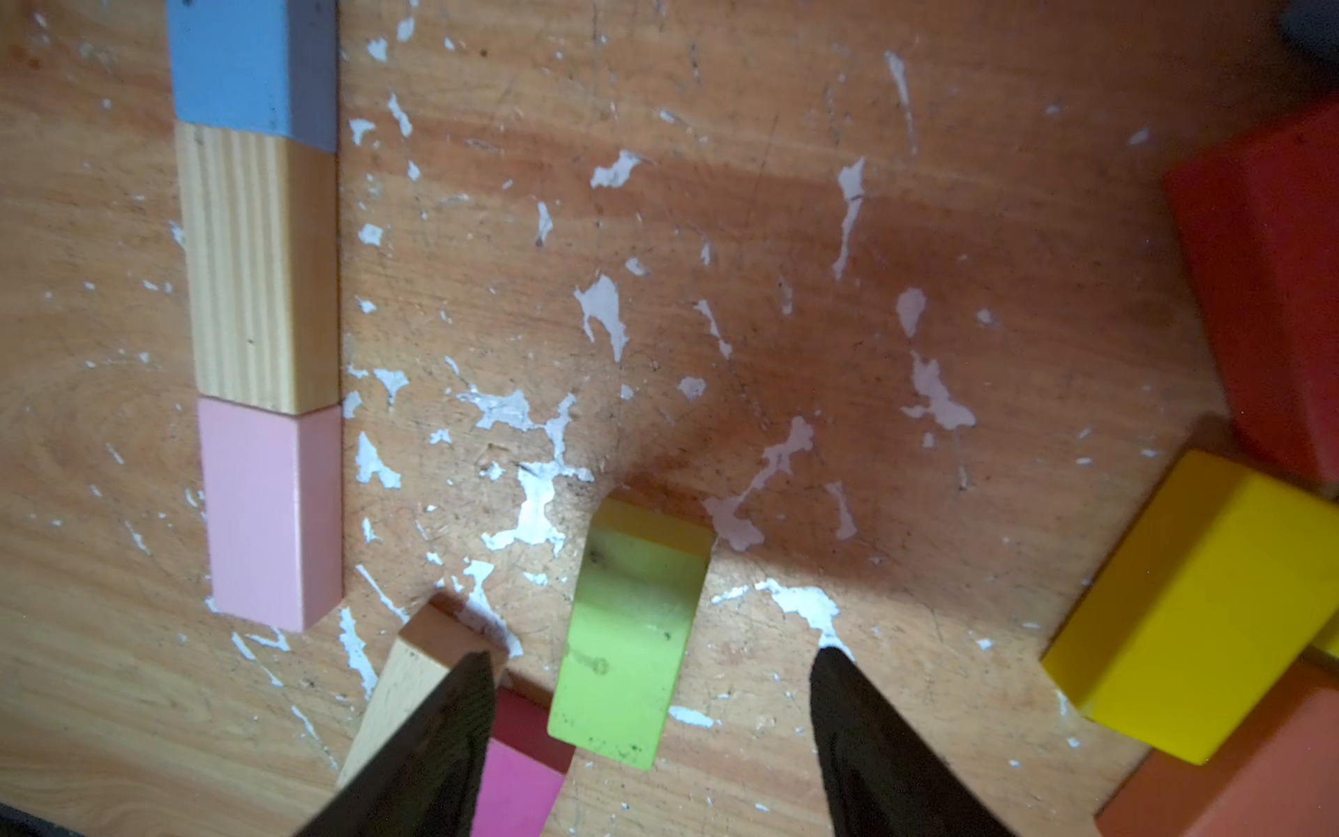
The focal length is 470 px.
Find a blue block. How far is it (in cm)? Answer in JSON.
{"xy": [253, 50], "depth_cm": 10.1}
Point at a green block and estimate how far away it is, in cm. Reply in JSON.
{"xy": [648, 553], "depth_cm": 11.1}
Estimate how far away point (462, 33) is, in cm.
10.8
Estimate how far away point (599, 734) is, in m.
0.125
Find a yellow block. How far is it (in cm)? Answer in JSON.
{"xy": [1211, 600], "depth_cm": 9.5}
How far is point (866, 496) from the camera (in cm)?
11.5
